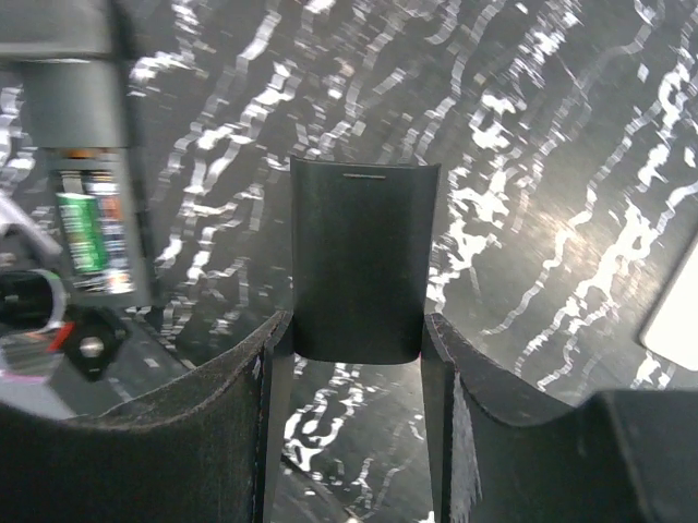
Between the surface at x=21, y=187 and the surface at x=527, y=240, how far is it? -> About 20.9 inches apart.
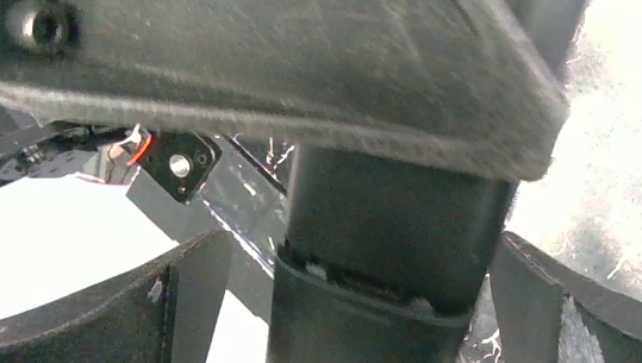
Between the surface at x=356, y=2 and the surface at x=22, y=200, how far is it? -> About 24.4 inches apart.
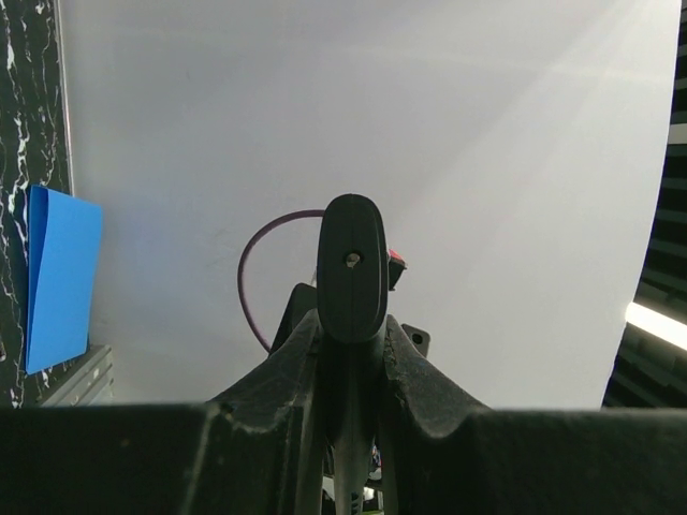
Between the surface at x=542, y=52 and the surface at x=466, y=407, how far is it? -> About 31.8 inches apart.
